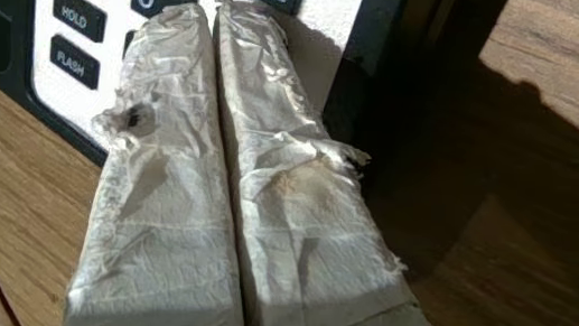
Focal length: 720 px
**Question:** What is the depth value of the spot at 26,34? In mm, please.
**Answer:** Around 156 mm.

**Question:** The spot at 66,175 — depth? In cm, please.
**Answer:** Its depth is about 22.4 cm.

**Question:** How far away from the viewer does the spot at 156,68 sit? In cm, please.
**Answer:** That's 10.4 cm.

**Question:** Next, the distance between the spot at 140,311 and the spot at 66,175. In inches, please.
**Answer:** It's about 6.2 in.

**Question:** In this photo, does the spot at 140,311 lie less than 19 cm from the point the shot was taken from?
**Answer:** yes

